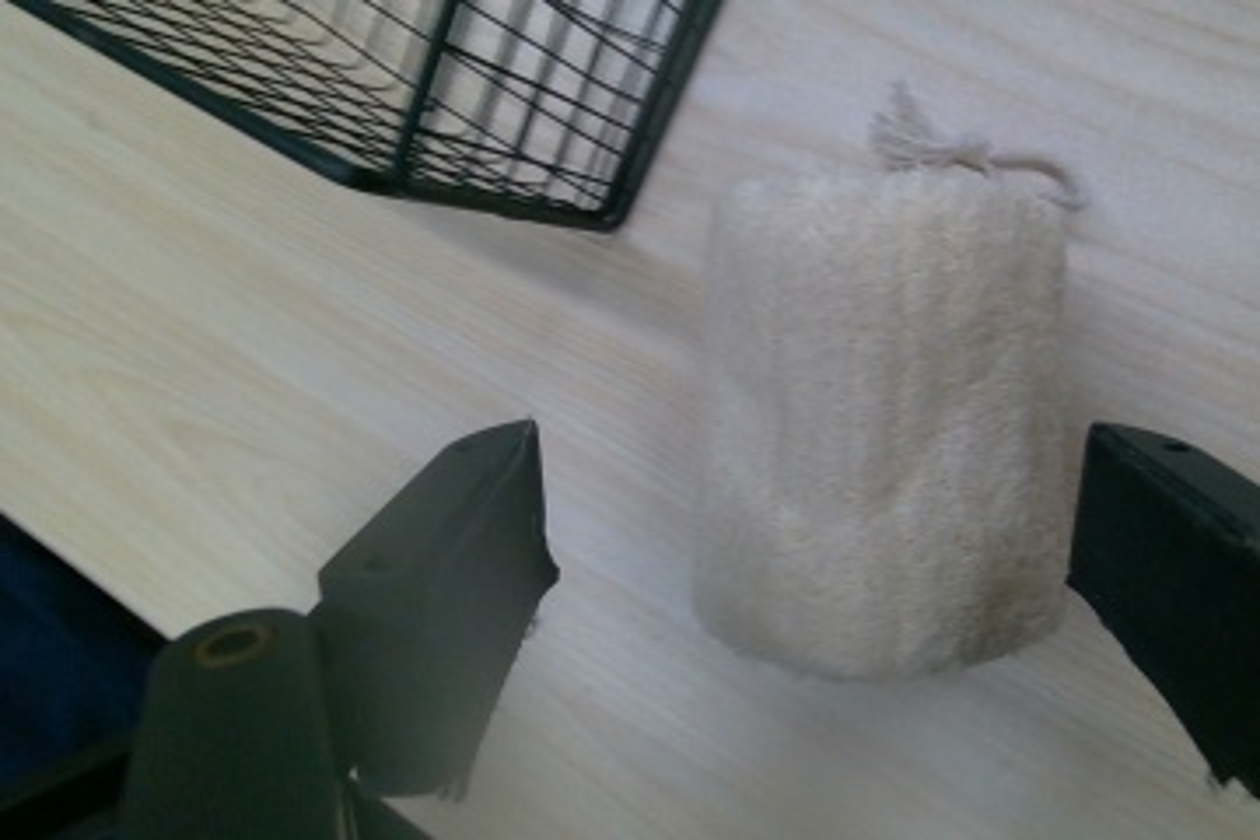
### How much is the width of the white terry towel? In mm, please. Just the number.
54

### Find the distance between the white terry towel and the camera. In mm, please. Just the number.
116

